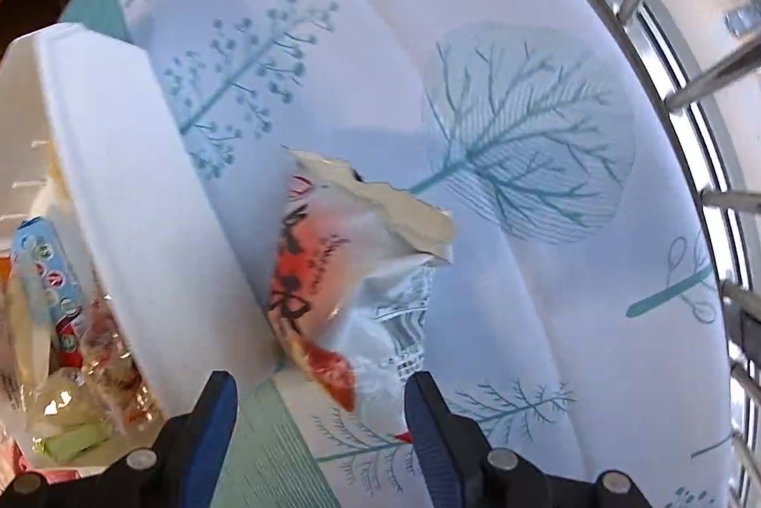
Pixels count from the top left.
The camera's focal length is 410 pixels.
the small red-printed pack at (360, 250) broader than 4 centimeters
True or false? true
The small red-printed pack at (360, 250) vs the white plastic bin at (72, 87), which is nearer the lens? the small red-printed pack
In the actual world, the white plastic bin at (72, 87) is how far from the small red-printed pack at (360, 250)? No need to be exact. 15 centimeters
